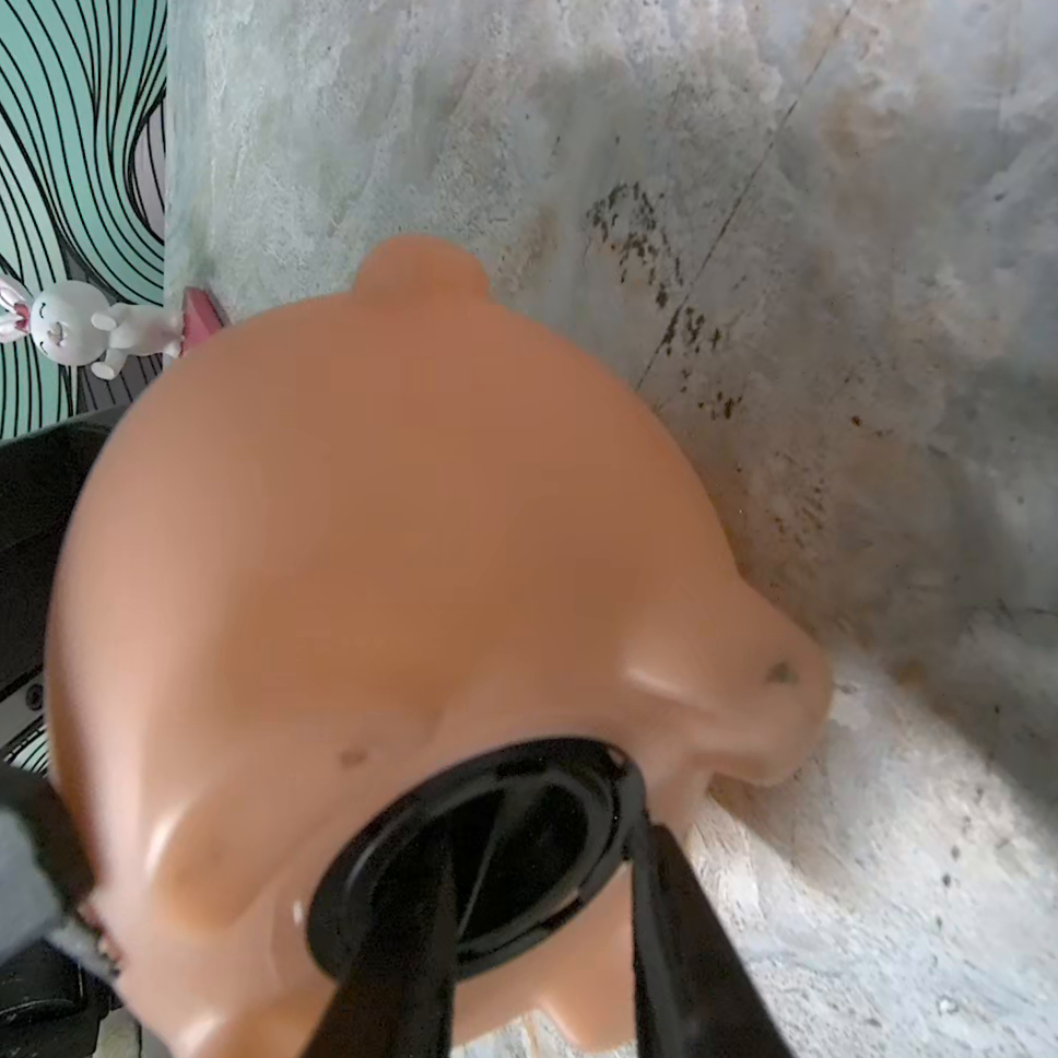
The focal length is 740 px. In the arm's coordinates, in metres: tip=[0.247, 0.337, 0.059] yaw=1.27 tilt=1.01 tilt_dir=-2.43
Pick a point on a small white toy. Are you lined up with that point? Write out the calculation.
Small white toy: pixel (86, 332)
Going straight down, the gripper lands at: (531, 865)
Gap right in the picture ≈ -0.388 m
Gap up in the picture ≈ 0.108 m
Picture right, in the arm's axes = (cos(yaw), sin(yaw)) = (cos(1.27), sin(1.27)) = (0.296, 0.955)
Picture up, in the arm's axes = (-sin(yaw), cos(yaw)) = (-0.955, 0.296)
Move = gap right × picture right + gap up × picture up = -0.388 × (0.296, 0.955) + 0.108 × (-0.955, 0.296) = (-0.218, -0.339) m
New position = tip + move = (0.247, 0.337) + (-0.218, -0.339) = (0.029, -0.002) m
Length of the move = √((-0.218)² + (-0.339)²) = 0.403 m
Lined up (within 0.02 m)? 0.403 ≥ 0.02, so no
